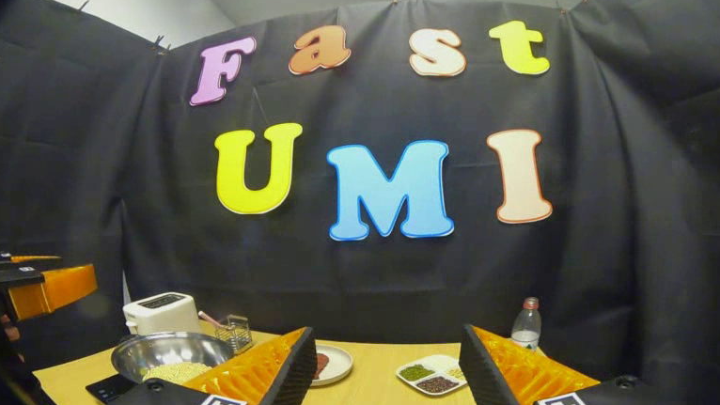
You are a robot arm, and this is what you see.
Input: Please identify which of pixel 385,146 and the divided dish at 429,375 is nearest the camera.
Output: divided dish at 429,375
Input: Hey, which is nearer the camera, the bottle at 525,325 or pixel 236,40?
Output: bottle at 525,325
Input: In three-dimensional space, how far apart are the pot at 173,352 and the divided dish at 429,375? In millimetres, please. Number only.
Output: 604
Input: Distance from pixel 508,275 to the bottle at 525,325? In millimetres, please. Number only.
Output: 285
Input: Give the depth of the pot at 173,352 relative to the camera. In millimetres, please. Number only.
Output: 530
